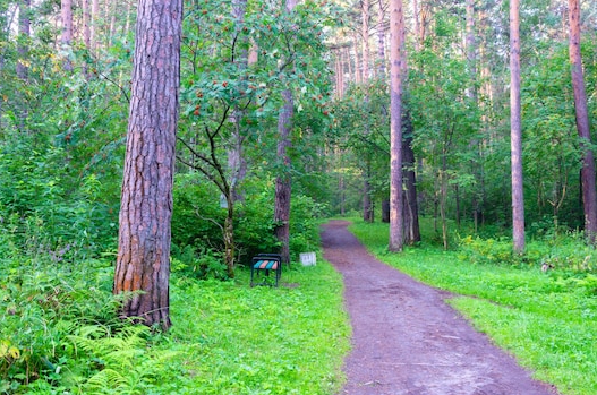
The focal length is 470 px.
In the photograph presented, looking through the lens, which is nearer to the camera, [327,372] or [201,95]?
[327,372]

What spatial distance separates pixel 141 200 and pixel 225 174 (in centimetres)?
732

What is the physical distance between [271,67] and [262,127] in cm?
166

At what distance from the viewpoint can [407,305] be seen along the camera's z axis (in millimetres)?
9086

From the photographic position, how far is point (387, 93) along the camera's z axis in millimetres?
21520

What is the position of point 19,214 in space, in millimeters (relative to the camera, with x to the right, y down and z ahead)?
(-4787, 289, 8180)

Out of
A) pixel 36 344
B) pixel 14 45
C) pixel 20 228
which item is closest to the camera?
pixel 36 344

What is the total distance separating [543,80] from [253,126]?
1581 cm

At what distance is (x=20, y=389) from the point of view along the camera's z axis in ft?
12.1

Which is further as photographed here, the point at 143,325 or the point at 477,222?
the point at 477,222

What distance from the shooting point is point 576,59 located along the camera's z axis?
1701 cm

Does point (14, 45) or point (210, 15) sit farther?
point (14, 45)

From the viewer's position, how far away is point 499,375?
5203mm

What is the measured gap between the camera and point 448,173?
1967 cm

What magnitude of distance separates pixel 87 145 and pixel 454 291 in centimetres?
872

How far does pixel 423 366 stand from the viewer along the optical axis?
5571 millimetres

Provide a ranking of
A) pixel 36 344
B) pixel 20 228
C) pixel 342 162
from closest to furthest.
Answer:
pixel 36 344, pixel 20 228, pixel 342 162

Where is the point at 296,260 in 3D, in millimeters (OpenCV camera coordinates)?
(-70, 2095, 15493)

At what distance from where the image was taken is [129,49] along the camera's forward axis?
888 cm

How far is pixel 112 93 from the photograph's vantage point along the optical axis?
9766 millimetres

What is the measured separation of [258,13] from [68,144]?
4679mm

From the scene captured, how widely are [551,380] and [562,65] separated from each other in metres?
18.7

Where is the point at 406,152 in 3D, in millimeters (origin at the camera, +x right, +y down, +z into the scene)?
(4952, -2088, 21278)
